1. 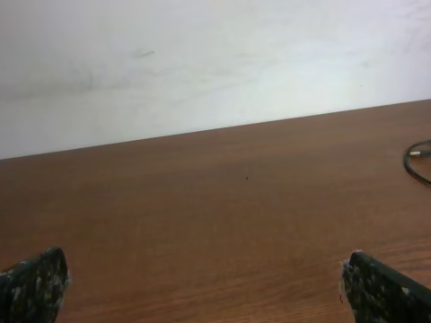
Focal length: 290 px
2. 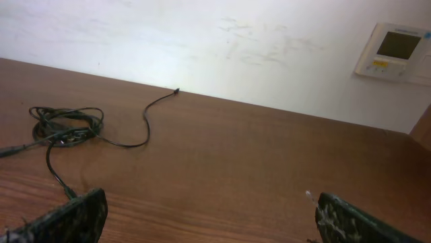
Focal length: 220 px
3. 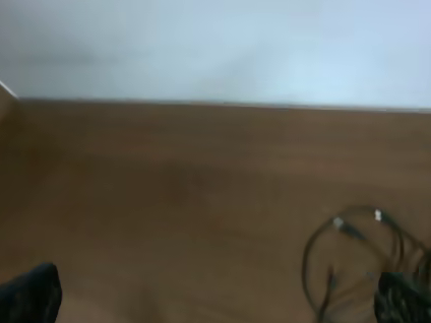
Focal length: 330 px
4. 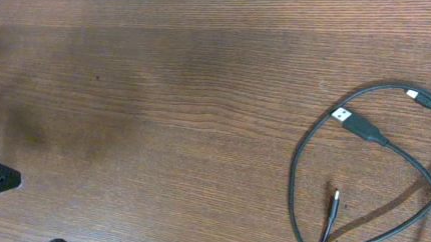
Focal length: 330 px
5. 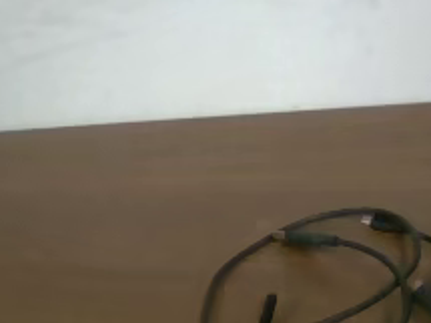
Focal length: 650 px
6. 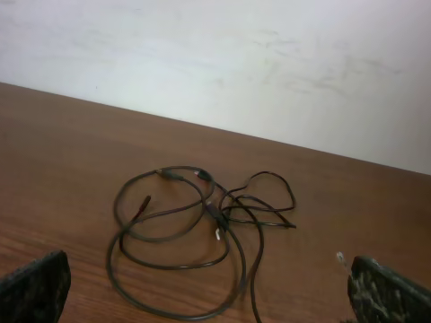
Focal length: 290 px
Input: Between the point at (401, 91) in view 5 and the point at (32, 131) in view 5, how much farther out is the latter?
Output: 4.4 in.
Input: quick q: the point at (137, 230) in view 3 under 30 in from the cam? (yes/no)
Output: Yes.
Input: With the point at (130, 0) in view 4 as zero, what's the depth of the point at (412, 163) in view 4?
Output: -5.8 in.
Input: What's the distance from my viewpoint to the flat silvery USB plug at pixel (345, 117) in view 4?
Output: 10.6 in.
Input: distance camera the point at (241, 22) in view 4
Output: 13.1 in.
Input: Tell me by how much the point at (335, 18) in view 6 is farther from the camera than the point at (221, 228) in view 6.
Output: 5.8 in.
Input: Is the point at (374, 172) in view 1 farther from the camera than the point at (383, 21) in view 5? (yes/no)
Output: No.
